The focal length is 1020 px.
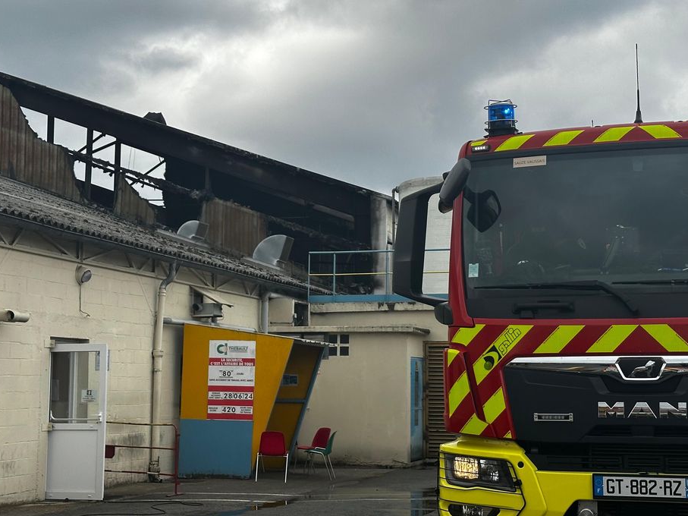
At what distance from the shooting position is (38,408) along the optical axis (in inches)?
550

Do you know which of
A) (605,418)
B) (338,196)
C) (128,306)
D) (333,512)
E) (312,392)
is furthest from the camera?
(338,196)

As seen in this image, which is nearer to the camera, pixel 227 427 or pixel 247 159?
pixel 227 427

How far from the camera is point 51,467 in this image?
14120 millimetres

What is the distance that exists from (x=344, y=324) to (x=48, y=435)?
30.0 ft

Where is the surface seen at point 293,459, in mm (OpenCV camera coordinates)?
(-988, 3921, 19911)

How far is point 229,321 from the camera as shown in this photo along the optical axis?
1963 centimetres

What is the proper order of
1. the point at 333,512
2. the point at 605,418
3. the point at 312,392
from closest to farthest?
1. the point at 605,418
2. the point at 333,512
3. the point at 312,392

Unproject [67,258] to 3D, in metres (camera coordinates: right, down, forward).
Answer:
(-3.95, 0.01, 14.69)

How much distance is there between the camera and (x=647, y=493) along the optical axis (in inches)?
220

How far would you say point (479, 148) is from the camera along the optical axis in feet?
21.6

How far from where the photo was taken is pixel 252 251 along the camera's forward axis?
3018 centimetres

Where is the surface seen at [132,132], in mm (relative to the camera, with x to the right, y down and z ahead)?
(-6267, -3720, 30442)

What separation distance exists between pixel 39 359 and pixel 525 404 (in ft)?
31.7

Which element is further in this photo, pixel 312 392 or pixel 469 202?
pixel 312 392

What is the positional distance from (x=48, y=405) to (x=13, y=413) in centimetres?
76

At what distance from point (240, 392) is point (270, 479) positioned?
1.66 metres

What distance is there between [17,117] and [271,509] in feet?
50.1

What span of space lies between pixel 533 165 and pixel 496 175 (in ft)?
0.80

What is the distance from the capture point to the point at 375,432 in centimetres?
2013

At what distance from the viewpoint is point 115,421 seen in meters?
15.7

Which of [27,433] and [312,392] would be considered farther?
[312,392]

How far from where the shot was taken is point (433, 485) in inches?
651
